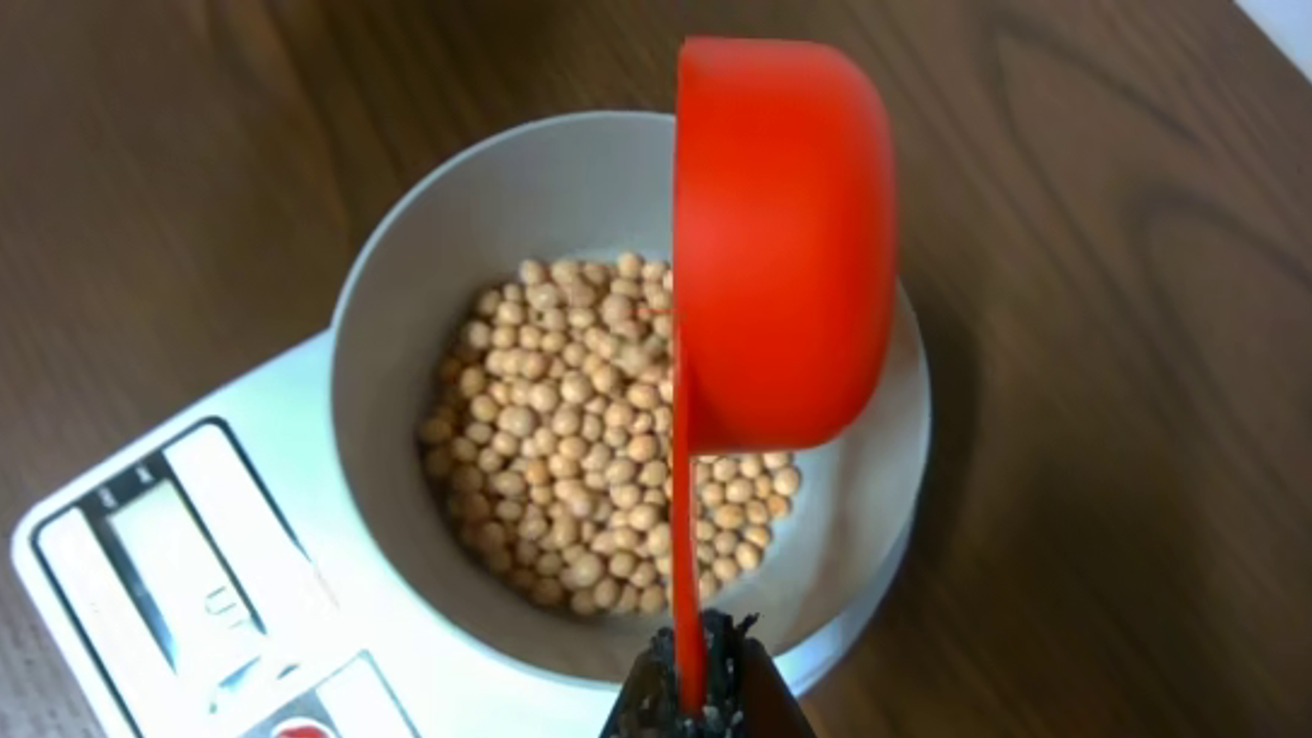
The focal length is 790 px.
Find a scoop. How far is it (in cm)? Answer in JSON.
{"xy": [787, 177], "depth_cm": 10.4}
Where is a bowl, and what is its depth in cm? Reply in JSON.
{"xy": [555, 191], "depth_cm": 18.1}
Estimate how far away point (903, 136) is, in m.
0.283
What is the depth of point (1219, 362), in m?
0.276
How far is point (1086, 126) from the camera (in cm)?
29.5
